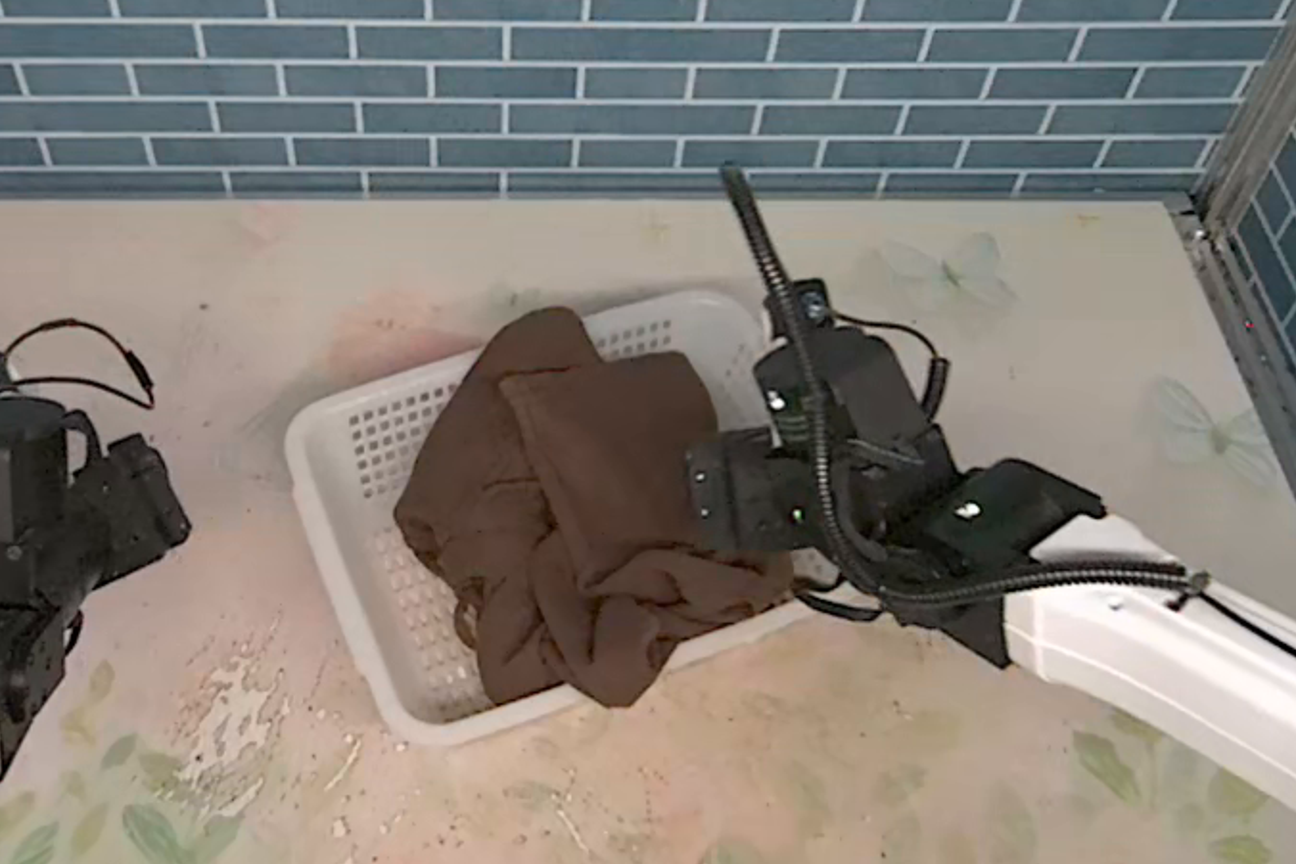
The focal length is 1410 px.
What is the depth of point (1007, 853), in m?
0.88
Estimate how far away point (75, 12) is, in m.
1.13
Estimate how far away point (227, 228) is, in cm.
123.0
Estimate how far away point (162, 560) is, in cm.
77.9
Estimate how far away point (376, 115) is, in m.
1.20
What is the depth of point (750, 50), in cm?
114.7
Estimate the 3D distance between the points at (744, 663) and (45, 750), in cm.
46.7
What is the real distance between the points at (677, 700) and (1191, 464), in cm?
45.0
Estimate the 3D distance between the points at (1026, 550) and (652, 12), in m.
0.64
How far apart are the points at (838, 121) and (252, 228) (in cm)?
51.0
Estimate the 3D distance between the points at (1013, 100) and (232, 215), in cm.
67.1
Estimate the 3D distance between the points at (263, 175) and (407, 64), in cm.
18.8
